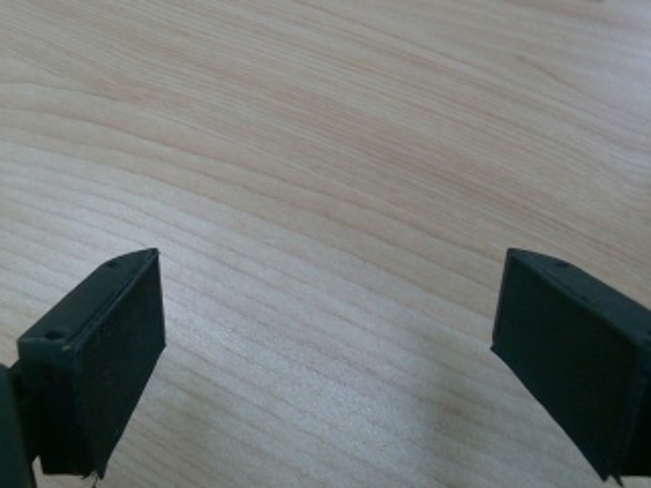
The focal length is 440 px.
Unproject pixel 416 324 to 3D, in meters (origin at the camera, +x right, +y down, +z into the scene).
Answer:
(0.025, 0.023, 0.127)

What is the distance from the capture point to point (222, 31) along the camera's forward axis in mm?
186

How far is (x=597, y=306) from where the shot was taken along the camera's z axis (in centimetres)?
7.4

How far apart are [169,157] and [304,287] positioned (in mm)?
68

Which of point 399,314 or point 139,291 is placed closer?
point 139,291

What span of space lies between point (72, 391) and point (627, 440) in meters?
0.081

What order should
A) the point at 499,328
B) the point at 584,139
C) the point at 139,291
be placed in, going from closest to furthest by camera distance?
the point at 139,291, the point at 499,328, the point at 584,139

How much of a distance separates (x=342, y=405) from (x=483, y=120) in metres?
0.114

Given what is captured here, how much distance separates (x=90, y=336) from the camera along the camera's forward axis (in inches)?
2.44

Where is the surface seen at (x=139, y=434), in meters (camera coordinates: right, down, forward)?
(-0.047, 0.048, 0.108)

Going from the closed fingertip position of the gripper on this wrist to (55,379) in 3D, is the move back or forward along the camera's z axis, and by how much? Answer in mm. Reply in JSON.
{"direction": "back", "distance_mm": 54}

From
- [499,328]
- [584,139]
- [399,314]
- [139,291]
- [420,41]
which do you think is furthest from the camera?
[420,41]

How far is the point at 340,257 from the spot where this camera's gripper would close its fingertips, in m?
0.024

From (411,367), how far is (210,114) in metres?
0.113

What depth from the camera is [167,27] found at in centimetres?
18.6

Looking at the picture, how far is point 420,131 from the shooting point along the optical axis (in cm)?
16.2

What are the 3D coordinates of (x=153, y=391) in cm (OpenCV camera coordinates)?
(-4.6, 3.9, 11.4)

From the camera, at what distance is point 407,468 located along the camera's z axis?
0.108 meters

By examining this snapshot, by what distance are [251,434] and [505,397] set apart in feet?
0.217

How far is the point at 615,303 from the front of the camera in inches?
2.93

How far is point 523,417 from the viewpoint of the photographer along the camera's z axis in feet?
0.381

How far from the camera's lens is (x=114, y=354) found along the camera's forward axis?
70mm

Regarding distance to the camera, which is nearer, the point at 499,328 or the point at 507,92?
the point at 499,328

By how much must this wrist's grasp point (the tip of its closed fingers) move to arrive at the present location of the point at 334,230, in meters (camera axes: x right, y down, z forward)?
(0.002, -0.011, 0.028)

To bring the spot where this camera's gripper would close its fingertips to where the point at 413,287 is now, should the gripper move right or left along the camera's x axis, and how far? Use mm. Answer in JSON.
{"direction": "right", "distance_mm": 25}

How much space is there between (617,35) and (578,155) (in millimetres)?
74

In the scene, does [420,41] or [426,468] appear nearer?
[426,468]
